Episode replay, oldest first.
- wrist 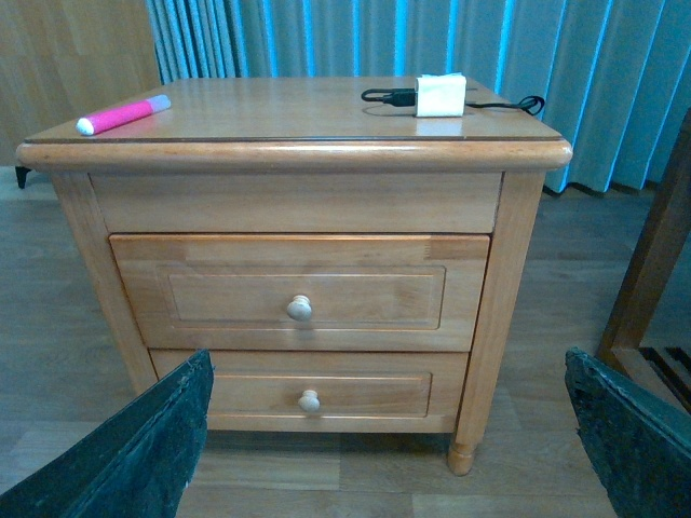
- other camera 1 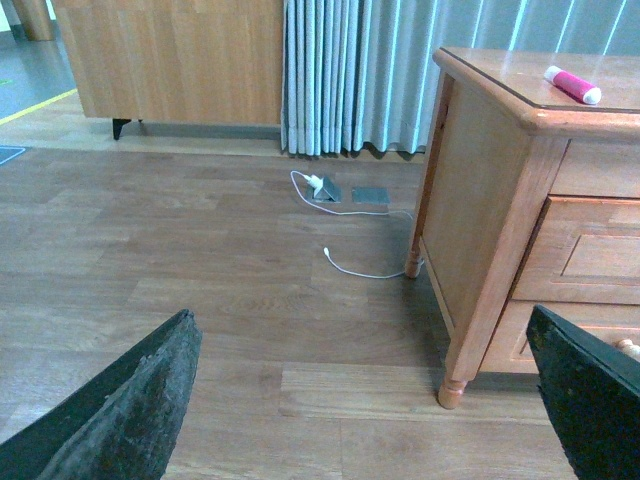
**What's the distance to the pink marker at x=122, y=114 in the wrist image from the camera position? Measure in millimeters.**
415 mm

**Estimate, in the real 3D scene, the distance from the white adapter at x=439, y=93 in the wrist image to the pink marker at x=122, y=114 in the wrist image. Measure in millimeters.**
311 mm

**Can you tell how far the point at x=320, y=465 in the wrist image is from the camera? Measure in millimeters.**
646 mm

